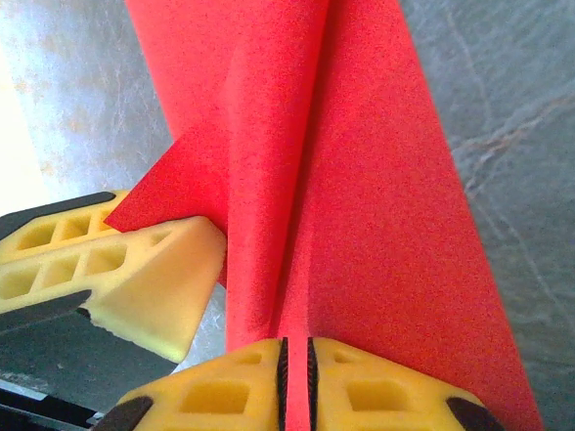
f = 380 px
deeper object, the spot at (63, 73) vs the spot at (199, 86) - The spot at (63, 73).
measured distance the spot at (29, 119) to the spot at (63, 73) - 342 mm.
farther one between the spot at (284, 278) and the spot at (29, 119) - The spot at (29, 119).
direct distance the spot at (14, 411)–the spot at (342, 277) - 111 mm.
